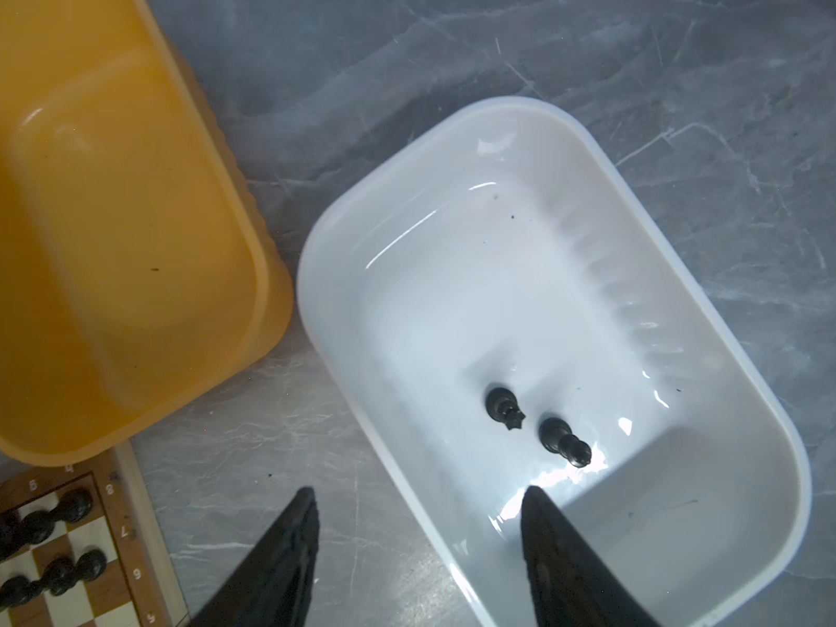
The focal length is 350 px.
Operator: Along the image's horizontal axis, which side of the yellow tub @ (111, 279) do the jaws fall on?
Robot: right
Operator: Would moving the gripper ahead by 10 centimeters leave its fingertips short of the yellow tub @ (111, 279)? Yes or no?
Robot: yes
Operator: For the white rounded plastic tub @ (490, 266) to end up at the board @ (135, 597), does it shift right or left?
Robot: left
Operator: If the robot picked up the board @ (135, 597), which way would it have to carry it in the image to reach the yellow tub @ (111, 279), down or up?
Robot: up
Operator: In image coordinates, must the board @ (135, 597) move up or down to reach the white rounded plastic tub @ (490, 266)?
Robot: up
